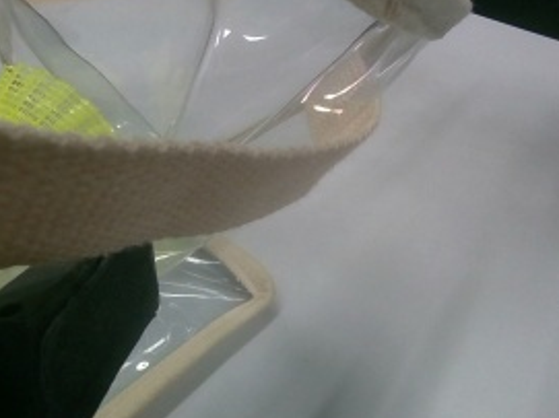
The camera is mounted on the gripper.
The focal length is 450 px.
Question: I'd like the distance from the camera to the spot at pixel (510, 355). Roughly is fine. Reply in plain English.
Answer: Relative to the camera, the spot at pixel (510, 355) sits at a depth of 7 inches.

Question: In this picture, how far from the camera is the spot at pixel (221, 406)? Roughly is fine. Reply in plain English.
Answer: The picture puts the spot at pixel (221, 406) at a depth of 6 inches.

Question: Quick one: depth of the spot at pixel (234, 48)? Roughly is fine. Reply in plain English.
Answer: The distance from the camera to the spot at pixel (234, 48) is 15 inches.

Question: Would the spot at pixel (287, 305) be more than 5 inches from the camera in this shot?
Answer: Yes.

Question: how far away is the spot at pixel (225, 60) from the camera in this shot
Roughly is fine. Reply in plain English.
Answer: The spot at pixel (225, 60) has a depth from the camera of 14 inches.

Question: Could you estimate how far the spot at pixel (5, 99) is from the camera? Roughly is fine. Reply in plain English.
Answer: The range from the camera to the spot at pixel (5, 99) is 8 inches.

